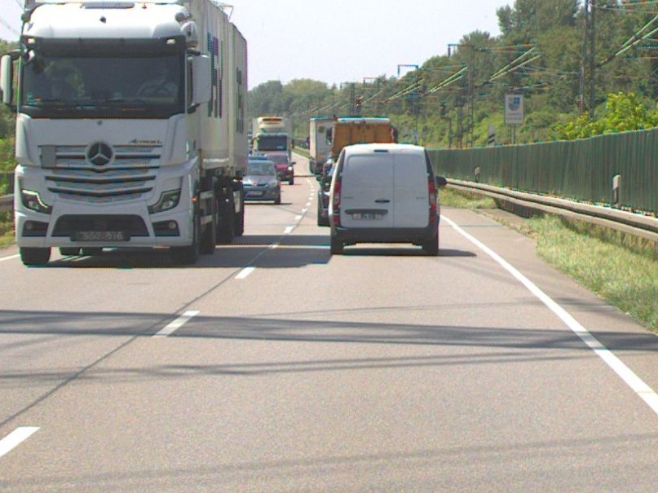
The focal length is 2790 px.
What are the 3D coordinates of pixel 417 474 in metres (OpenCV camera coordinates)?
(0.43, 1.10, 13.57)

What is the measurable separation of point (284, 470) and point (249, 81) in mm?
33991

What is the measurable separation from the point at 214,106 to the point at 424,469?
2678 cm

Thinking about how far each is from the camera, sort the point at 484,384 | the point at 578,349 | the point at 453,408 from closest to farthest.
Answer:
the point at 453,408 → the point at 484,384 → the point at 578,349

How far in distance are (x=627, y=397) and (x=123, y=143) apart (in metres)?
22.9

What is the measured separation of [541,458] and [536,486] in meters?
1.13

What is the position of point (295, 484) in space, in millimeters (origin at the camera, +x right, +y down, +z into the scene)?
(-156, 1108, 13141)

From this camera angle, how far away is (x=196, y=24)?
4034 centimetres

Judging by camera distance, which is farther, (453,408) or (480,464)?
(453,408)

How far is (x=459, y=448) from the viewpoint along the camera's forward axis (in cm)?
1475

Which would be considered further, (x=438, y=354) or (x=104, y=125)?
(x=104, y=125)

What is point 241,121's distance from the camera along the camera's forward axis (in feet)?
147

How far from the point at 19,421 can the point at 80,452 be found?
5.60 feet

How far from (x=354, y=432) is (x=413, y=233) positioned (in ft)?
90.4

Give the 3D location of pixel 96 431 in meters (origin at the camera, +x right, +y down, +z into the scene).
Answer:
(-1.29, 1.02, 15.54)

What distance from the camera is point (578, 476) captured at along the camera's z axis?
13499 millimetres

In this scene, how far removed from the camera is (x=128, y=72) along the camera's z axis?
42.1m

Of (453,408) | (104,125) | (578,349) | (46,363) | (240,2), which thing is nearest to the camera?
(453,408)

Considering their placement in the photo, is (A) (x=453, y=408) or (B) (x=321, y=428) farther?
(A) (x=453, y=408)

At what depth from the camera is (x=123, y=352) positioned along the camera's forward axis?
70.5 ft

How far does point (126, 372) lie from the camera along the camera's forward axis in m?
19.6

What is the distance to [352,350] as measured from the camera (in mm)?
21887

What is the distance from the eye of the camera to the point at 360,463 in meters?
14.1
